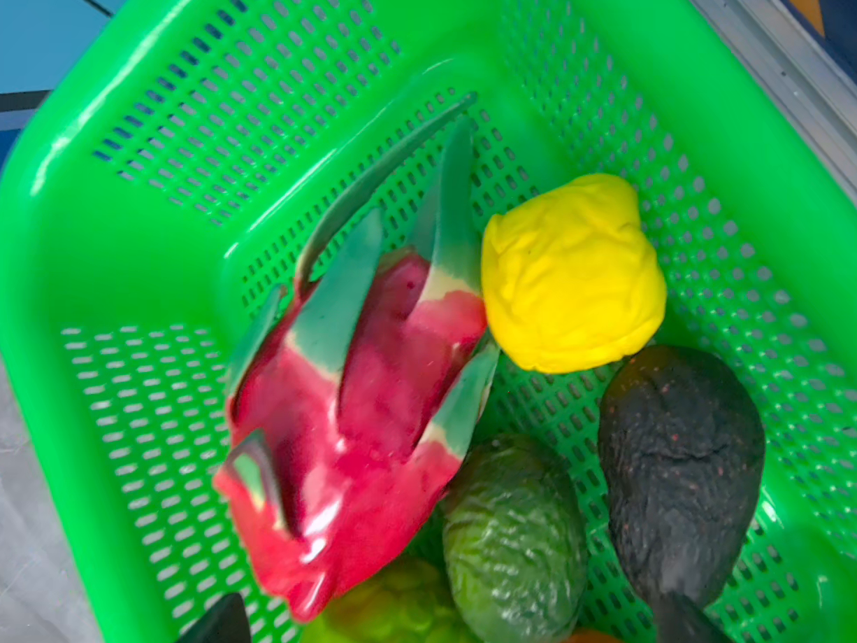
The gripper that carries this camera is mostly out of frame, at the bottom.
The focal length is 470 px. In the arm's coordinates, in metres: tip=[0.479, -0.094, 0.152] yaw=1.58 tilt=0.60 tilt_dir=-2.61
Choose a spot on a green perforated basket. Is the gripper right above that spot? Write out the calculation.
Green perforated basket: at (238, 86)
Spot straight below the gripper: (525, 506)
Offset right in the picture ≈ -0.125 m
Offset up in the picture ≈ 0.164 m
Picture right, in the arm's axes = (cos(yaw), sin(yaw)) = (cos(1.58), sin(1.58)) = (-0.009, 1.000)
Picture up, in the arm's axes = (-sin(yaw), cos(yaw)) = (-1.000, -0.009)
Move = offset right × picture right + offset up × picture up = -0.125 × (-0.009, 1.000) + 0.164 × (-1.000, -0.009) = (-0.163, -0.126) m
Target = tip + move = (0.479, -0.094) + (-0.163, -0.126) = (0.316, -0.220) m
Distance to move = √((-0.163)² + (-0.126)²) = 0.206 m
Lined up (within 0.02 m)? 0.206 ≥ 0.02, so no
